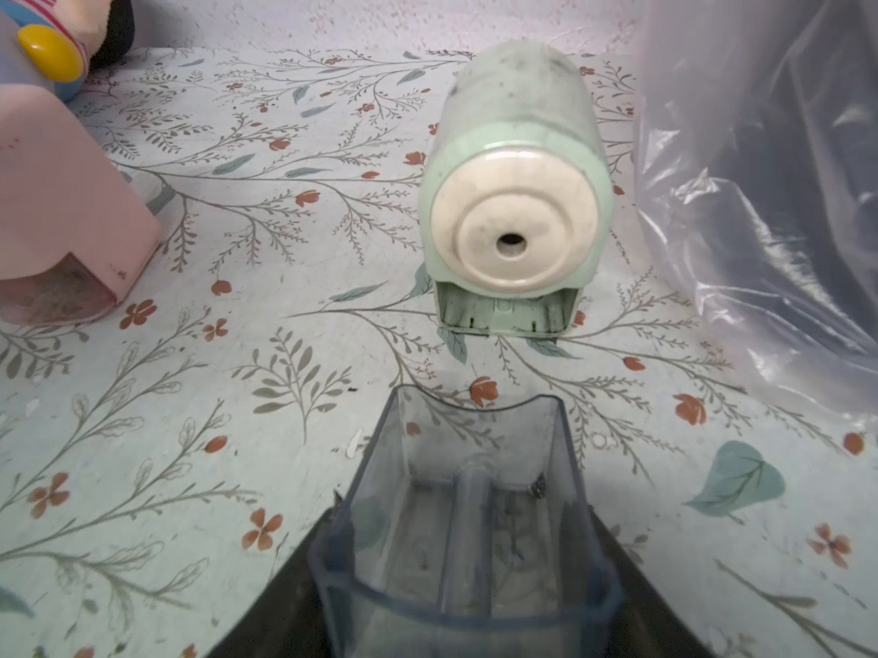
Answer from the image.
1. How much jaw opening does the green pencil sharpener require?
About 2.0 inches.
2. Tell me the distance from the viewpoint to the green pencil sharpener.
About 3.7 inches.
